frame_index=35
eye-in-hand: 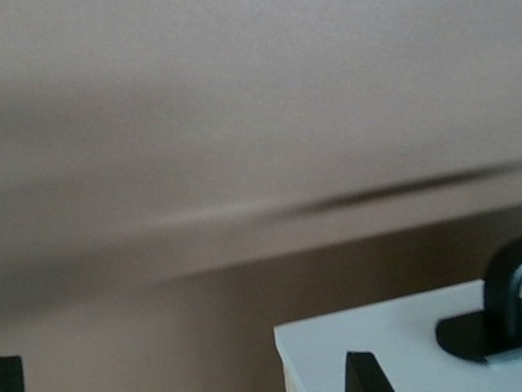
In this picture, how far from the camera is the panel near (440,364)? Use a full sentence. The z-distance from the camera to the panel near (440,364) is 21.2 cm.
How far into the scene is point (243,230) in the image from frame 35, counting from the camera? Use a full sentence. From the lens, point (243,230) in the image from frame 35 is about 33.6 cm away.
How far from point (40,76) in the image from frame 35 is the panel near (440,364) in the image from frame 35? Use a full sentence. The real-world distance between the panel near (440,364) in the image from frame 35 and point (40,76) in the image from frame 35 is approximately 23.4 cm.
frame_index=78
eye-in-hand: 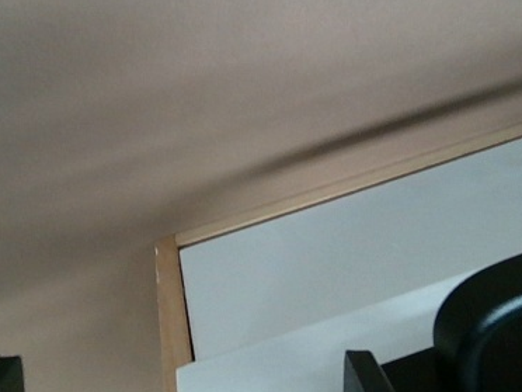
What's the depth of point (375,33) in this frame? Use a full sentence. Measured from the camera, point (375,33) is 25.9 cm away.
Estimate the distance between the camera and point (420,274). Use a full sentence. Seen from the camera, point (420,274) lies at a depth of 23.9 cm.
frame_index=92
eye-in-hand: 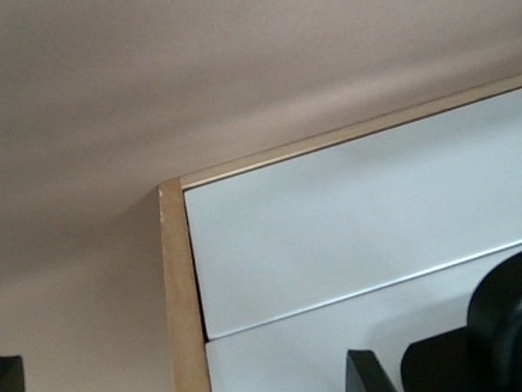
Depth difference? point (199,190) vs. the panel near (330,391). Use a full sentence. Point (199,190) is farther from the camera than the panel near (330,391) by 9.7 cm.
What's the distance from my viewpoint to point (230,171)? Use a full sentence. From the look of it, point (230,171) is 27.9 cm from the camera.
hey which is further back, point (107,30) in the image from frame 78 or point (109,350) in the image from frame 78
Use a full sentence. Comparing point (109,350) in the image from frame 78 and point (107,30) in the image from frame 78, the more distant object is point (109,350) in the image from frame 78.
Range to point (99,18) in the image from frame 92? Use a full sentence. The camera is separated from point (99,18) in the image from frame 92 by 22.8 cm.
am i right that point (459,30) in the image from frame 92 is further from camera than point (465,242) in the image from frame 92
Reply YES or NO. YES
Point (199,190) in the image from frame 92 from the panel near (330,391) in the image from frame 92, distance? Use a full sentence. The 3D distance between point (199,190) in the image from frame 92 and the panel near (330,391) in the image from frame 92 comes to 12.9 cm.
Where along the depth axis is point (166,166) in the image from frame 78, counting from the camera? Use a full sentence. From the look of it, point (166,166) in the image from frame 78 is 26.9 cm from the camera.
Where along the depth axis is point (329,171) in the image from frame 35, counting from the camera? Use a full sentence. Looking through the camera, point (329,171) in the image from frame 35 is about 33.8 cm away.
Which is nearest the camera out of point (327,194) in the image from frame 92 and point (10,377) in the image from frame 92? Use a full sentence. For point (327,194) in the image from frame 92 versus point (10,377) in the image from frame 92, closer to the camera is point (10,377) in the image from frame 92.
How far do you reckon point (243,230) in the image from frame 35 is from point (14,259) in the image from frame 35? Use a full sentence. Measured point to point, point (243,230) in the image from frame 35 and point (14,259) in the image from frame 35 are 13.5 cm apart.
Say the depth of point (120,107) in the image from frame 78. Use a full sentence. The camera depth at point (120,107) in the image from frame 78 is 24.8 cm.
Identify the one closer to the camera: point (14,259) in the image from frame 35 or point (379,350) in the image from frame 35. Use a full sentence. In the depth comparison of point (14,259) in the image from frame 35 and point (379,350) in the image from frame 35, the closer one is point (379,350) in the image from frame 35.
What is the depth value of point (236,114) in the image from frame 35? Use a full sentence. Point (236,114) in the image from frame 35 has a depth from the camera of 31.2 cm.
